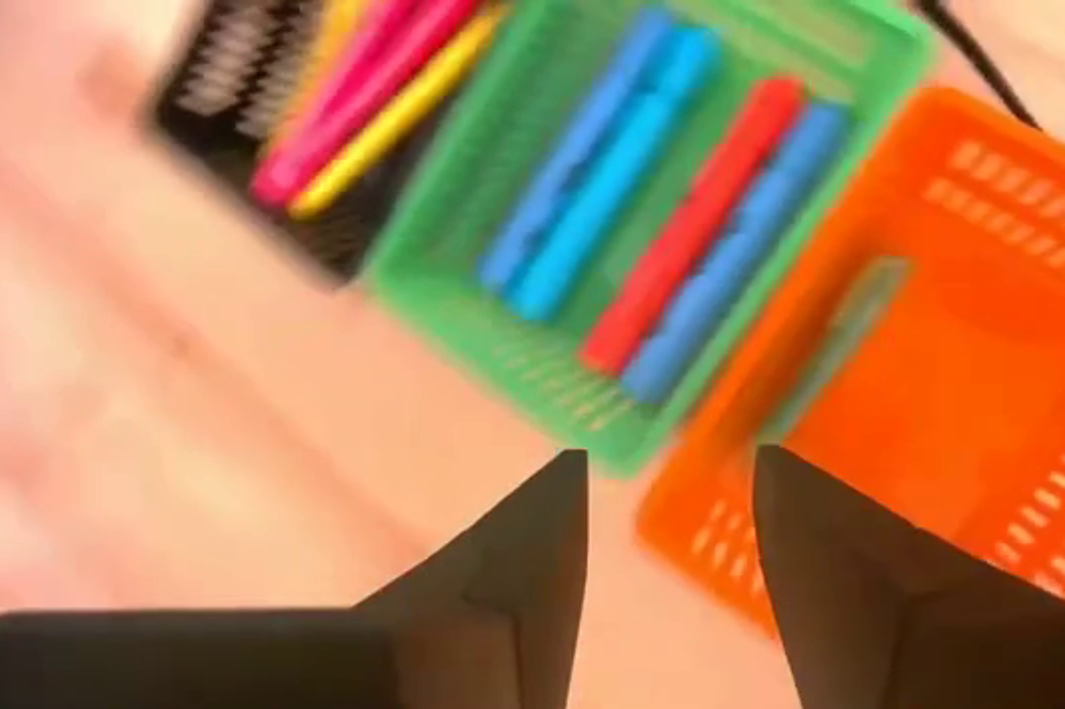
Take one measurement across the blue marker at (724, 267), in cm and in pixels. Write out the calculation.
Physical span ≈ 11.9 cm
Edges: (634, 396), (838, 107)
Apparent span = √((838 - 634)² + (396 - 107)²) = 354 px
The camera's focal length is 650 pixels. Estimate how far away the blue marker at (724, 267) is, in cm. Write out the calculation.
Depth = focal length · physical span / apparent span = 650 · 11.9 / 354 = 21.9 cm
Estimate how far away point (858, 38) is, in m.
0.186
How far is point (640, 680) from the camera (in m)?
0.252
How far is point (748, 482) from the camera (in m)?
0.236
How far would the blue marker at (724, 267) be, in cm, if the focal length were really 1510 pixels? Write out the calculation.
Depth = focal length · physical span / apparent span = 1510 · 11.9 / 354 = 50.8 cm
